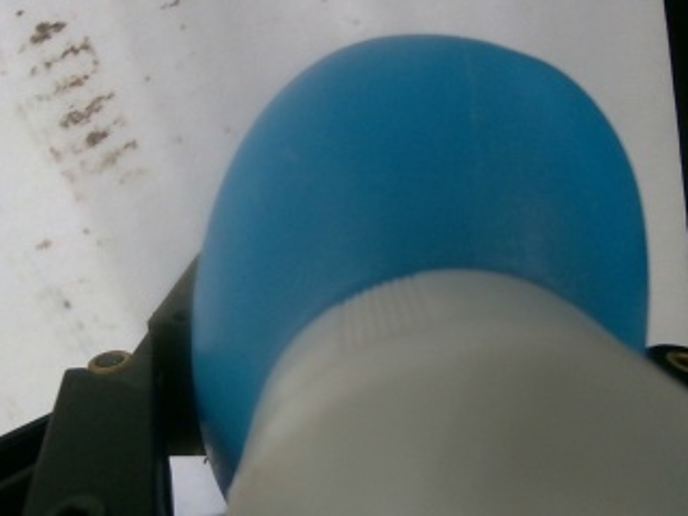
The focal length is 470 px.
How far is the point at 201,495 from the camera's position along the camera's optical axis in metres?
0.267

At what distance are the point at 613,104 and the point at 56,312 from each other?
0.275m

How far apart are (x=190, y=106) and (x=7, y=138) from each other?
0.281ft

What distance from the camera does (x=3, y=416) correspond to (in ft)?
0.820

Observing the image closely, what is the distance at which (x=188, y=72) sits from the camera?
0.632ft

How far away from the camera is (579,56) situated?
192 mm

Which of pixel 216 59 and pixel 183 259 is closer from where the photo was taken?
pixel 216 59

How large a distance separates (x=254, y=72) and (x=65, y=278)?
13.6 centimetres

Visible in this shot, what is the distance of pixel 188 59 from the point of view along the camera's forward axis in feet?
0.627

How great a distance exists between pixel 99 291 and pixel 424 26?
7.55 inches

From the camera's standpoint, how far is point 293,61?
0.192 meters

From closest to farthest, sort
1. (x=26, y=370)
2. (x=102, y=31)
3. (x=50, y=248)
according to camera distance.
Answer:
(x=102, y=31) → (x=50, y=248) → (x=26, y=370)

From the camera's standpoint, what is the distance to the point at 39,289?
225mm

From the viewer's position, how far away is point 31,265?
221 mm

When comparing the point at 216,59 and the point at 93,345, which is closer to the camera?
the point at 216,59

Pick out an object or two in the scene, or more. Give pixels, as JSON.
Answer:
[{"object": "white ribbed cap", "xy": [499, 409]}]

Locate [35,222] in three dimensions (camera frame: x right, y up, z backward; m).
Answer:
(-0.146, 0.017, -0.214)

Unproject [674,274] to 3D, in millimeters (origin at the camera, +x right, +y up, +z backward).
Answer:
(154, -8, -224)
